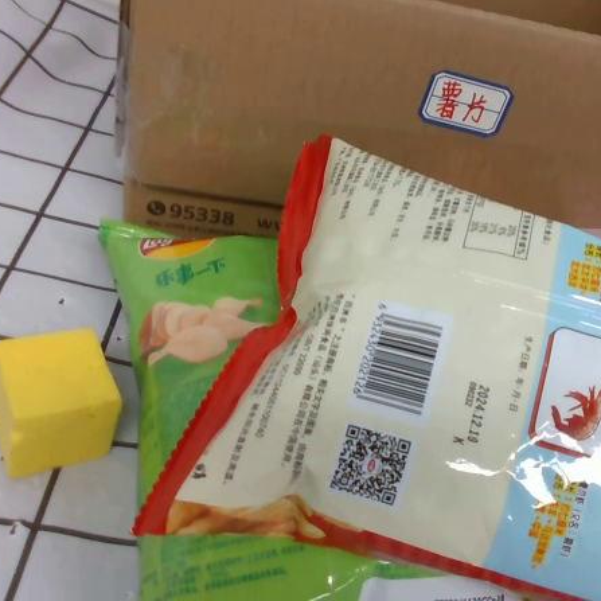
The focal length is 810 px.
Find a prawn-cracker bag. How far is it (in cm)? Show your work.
Location: (471, 382)
Endpoints: (445, 569), (563, 227)
Size in pixels = sqrt((563 - 445)**2 + (569 - 227)**2) = 362 px
Actual size ~ 10.8 cm
Depth = focal length * actual size / size in pixels = 810 * 10.8 / 362 = 24.2 cm
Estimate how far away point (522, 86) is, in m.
0.341
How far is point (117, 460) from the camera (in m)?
0.301
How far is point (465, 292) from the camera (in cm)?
23.9
